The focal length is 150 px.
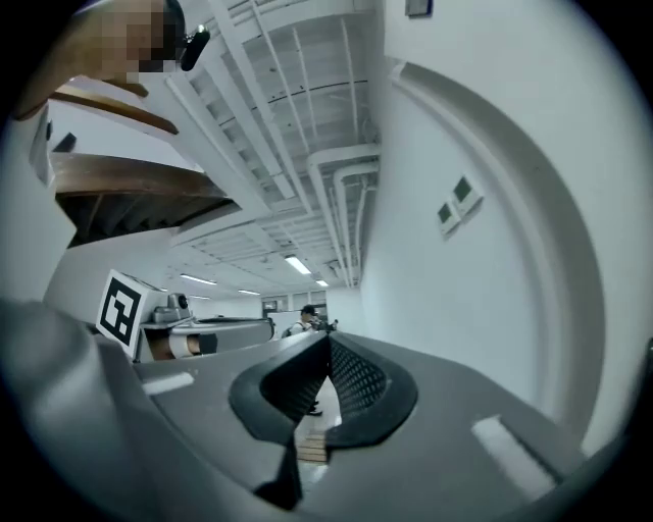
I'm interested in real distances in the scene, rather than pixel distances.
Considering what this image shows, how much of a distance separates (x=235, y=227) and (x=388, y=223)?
1677mm

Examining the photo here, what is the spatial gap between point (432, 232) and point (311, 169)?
855mm

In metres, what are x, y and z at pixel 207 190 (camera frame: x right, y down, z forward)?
(-0.952, -0.533, 0.954)

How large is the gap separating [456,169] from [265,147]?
3.407ft

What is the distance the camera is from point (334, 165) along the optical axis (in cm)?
102.5

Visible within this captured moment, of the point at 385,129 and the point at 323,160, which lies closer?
the point at 385,129

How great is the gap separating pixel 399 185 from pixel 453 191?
1.409ft

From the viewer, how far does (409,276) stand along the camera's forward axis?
79.9 centimetres

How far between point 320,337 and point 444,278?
54.0cm

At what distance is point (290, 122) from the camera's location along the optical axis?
89.6cm

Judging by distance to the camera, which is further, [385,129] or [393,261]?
[393,261]

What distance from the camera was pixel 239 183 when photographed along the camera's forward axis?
1.10 m

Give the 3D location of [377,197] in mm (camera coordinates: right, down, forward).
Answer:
(400, -528, 1245)

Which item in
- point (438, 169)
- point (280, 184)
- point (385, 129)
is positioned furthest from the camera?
point (280, 184)

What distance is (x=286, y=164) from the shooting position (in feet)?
3.11

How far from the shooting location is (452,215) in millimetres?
365

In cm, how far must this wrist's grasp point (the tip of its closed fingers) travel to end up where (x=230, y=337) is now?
8.9

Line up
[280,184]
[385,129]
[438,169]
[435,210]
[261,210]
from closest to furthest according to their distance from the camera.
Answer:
[438,169]
[435,210]
[385,129]
[280,184]
[261,210]

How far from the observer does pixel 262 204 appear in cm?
139.3

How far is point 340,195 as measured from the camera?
49.07 inches

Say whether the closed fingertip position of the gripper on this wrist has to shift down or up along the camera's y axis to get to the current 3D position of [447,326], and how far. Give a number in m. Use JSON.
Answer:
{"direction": "down", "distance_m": 0.188}

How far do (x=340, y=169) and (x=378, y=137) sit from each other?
340mm

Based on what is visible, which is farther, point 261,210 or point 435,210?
point 261,210

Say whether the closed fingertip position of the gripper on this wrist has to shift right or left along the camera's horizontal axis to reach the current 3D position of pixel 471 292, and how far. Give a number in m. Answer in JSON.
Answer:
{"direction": "right", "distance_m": 0.385}

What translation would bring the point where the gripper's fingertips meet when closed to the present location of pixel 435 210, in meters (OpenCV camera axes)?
(0.363, -0.217, 0.348)

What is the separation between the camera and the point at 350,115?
0.88m

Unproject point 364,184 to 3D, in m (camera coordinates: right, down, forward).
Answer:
(0.270, -0.589, 1.130)
